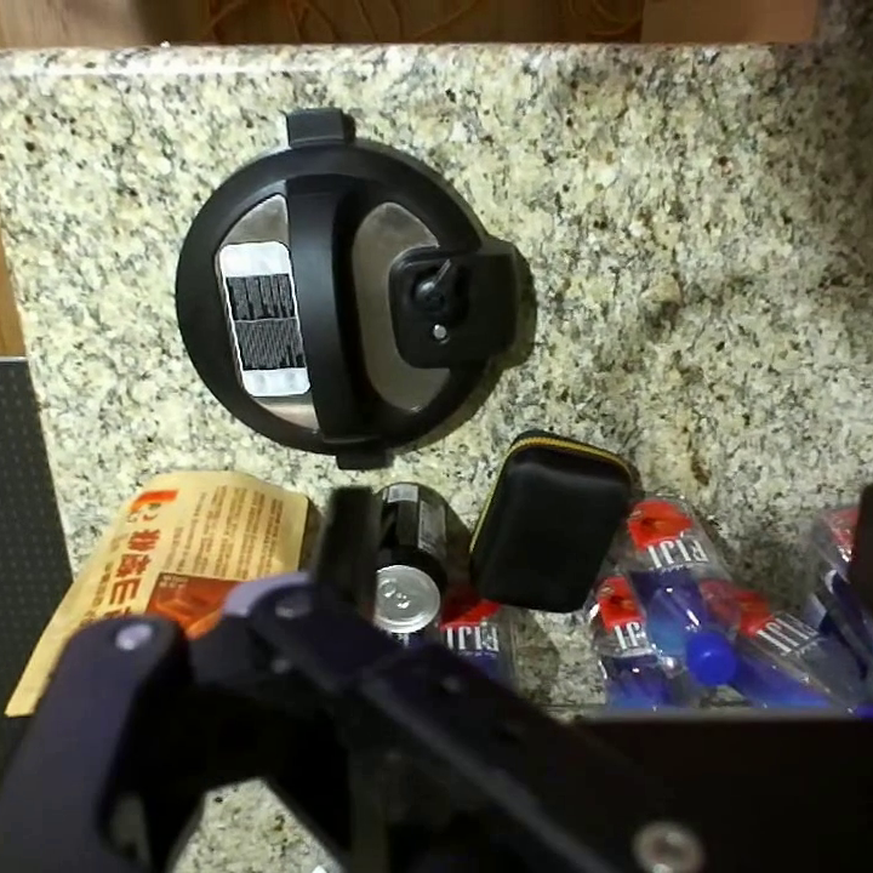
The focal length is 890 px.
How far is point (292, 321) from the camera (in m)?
0.60
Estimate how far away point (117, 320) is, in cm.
64.7
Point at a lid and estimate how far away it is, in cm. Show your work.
Pixel: (349, 289)
Edge pixels: (223, 183), (456, 412)
Size in the image = sqrt((456 - 223)^2 + (412 - 183)^2) = 327 px
Real size ≈ 21.8 cm
Depth = focal length * real size / size in the image = 890 * 21.8 / 327 = 59.3 cm
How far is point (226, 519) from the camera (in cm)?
64.7
